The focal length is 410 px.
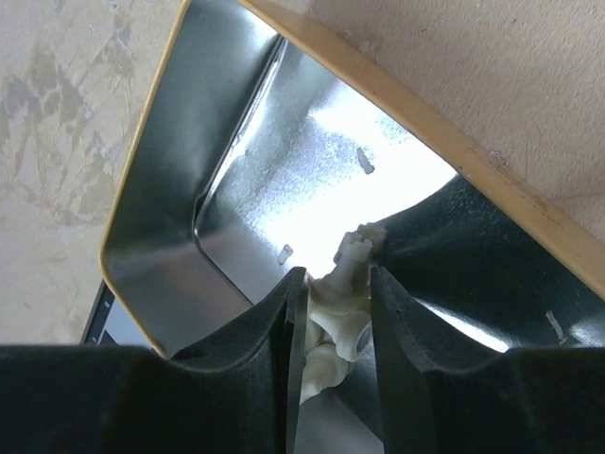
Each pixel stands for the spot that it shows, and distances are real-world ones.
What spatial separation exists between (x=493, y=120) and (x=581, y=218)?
39 mm

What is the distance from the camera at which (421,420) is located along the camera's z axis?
5.5 centimetres

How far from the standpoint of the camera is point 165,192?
166 millimetres

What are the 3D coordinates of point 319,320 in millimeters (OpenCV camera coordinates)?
(7, 35, 154)

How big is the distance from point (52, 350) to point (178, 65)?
107 millimetres

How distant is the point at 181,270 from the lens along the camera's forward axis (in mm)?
183

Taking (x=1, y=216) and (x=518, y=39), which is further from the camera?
(x=1, y=216)

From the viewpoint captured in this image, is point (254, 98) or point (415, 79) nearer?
point (415, 79)

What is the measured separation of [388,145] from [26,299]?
12.04 inches

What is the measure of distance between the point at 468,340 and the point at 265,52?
11.6 centimetres

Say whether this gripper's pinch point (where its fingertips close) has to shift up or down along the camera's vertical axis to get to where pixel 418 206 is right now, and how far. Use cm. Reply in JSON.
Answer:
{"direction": "up", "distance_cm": 2.4}

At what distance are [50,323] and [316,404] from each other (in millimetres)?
234

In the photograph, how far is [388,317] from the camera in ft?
0.309

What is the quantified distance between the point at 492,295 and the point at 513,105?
5.9cm

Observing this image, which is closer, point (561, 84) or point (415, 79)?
point (561, 84)

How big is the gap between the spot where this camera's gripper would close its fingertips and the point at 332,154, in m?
0.044

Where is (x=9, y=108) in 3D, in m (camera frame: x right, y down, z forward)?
(-0.178, -0.072, 0.269)

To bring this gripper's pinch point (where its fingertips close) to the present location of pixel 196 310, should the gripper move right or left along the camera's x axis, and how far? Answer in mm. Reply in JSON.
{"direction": "left", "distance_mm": 56}

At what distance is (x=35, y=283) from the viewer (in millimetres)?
306

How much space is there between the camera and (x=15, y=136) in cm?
27.4

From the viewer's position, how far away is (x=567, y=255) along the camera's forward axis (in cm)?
7.5

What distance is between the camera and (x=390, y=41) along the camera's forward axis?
0.131m

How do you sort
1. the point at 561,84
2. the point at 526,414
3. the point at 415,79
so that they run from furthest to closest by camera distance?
the point at 415,79
the point at 561,84
the point at 526,414

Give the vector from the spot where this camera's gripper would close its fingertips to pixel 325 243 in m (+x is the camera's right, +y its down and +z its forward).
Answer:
(-0.004, -0.011, 0.011)

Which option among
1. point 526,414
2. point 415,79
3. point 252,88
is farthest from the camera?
point 252,88

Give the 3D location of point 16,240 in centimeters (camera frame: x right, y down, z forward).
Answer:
(-19.9, 1.0, 30.6)

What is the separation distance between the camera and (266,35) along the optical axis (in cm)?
13.9
